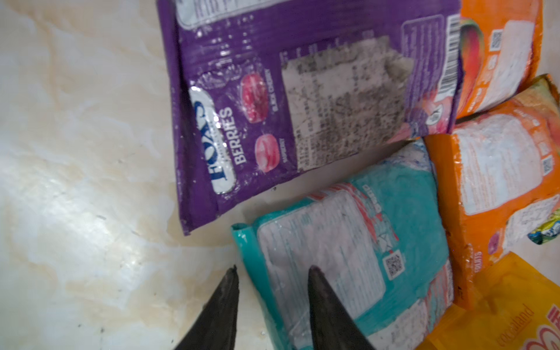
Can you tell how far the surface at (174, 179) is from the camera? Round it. 9 cm.
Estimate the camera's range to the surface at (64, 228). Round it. 8 cm.
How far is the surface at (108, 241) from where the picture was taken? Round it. 9 cm.
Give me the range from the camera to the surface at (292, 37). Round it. 7 cm.
